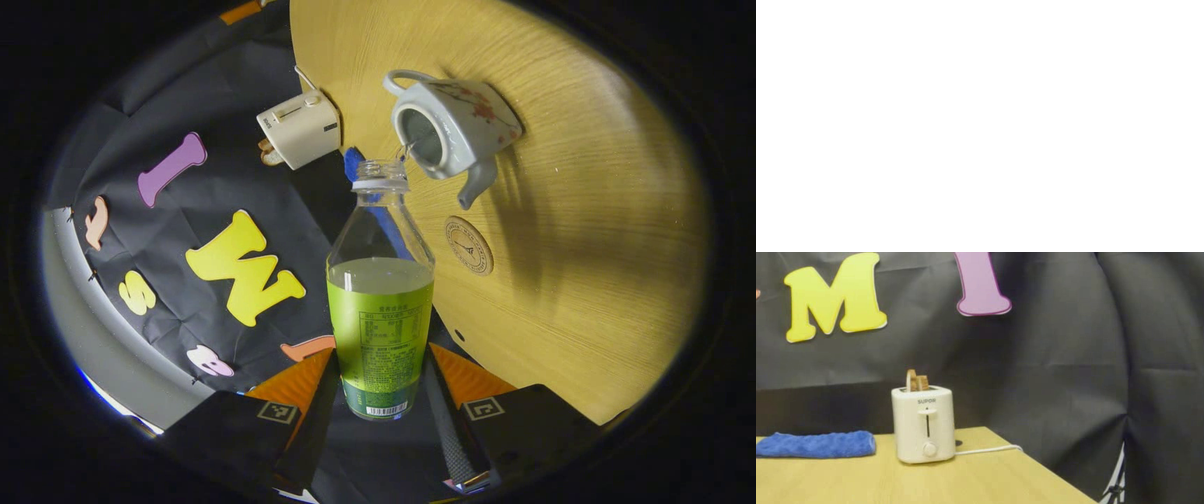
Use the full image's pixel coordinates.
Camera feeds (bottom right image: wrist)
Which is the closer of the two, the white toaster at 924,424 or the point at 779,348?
The white toaster at 924,424.
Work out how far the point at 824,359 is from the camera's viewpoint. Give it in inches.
Roughly 25.8 inches.
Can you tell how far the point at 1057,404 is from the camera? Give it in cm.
Roughly 72.5 centimeters.
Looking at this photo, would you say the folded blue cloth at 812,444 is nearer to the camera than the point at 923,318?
Yep.
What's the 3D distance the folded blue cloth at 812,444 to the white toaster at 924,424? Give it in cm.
Roughly 32.5 centimeters.
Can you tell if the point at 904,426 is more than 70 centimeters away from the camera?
Nope.
